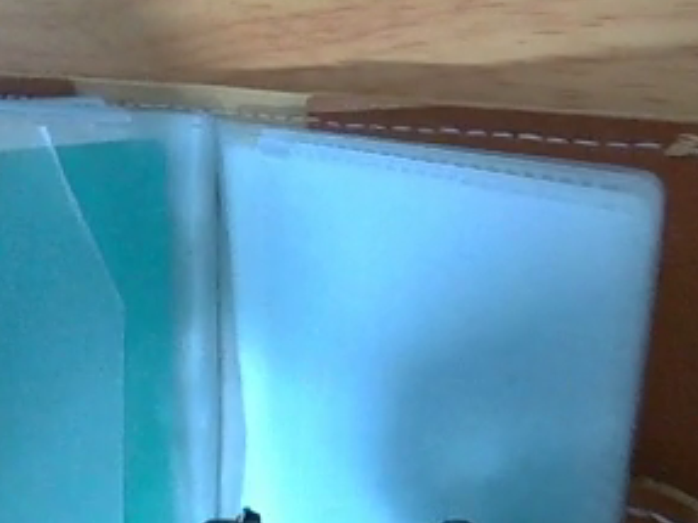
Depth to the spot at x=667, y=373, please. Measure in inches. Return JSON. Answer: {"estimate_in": 4.0}
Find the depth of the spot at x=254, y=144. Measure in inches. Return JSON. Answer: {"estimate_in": 4.8}
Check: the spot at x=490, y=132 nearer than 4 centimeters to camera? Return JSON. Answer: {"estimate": false}
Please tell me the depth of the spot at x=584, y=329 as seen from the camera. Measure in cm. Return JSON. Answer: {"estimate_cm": 9.8}
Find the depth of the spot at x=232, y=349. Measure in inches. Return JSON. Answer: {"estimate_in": 5.1}
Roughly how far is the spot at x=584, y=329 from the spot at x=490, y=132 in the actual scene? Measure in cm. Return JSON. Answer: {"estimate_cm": 2.5}
